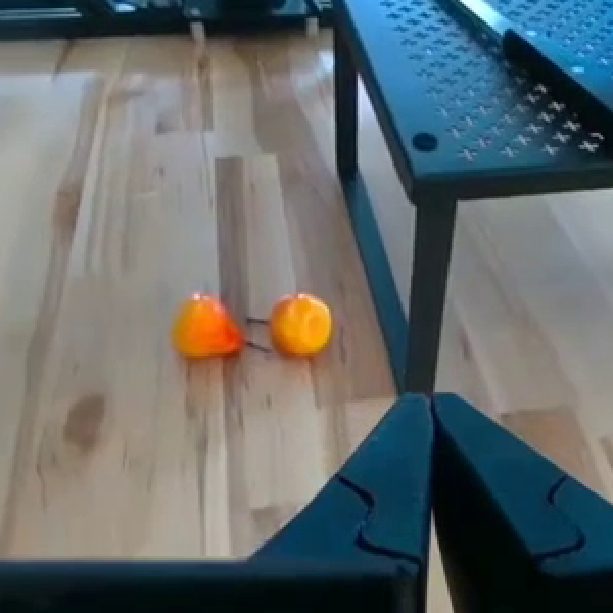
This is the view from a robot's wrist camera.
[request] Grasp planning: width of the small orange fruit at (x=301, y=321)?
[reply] Somewhere near 3.1cm.
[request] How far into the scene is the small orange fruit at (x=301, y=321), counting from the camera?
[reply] It's 33.5cm away.
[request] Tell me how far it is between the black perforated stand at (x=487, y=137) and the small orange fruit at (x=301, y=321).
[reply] 13.5cm or so.
